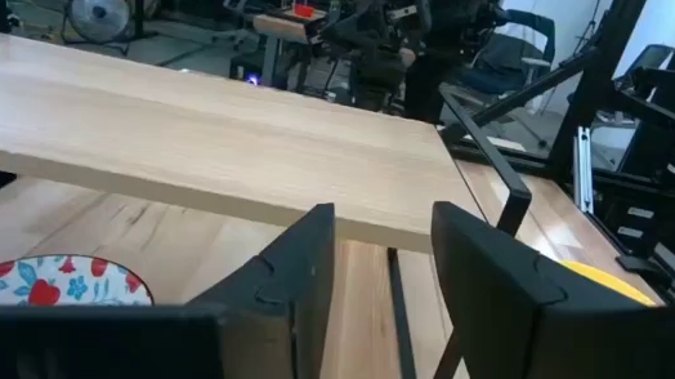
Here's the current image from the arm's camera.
In the wrist camera image, the vertical offset of the floor-level floral bowl located at (x=53, y=280) from the gripper's pointing line is 113 mm down.
Judging by eye, the floor-level floral bowl located at (x=53, y=280) is 265 mm from the camera.
To be in line with the floor-level floral bowl located at (x=53, y=280), the fingertips should slide 200 mm left.
